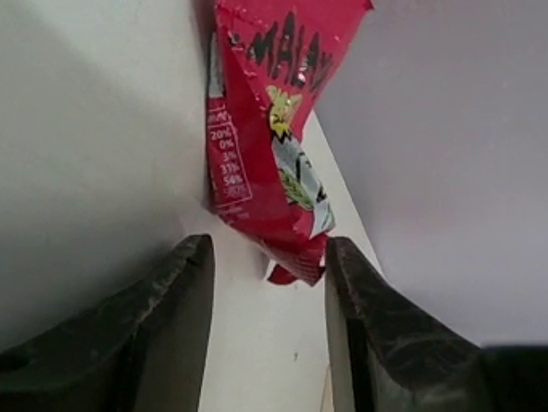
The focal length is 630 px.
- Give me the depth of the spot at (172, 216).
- 145 mm.
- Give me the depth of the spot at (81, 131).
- 109 mm.
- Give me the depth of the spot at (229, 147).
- 153 mm.
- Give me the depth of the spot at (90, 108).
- 111 mm.
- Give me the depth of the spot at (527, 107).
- 251 mm.
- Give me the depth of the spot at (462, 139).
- 289 mm.
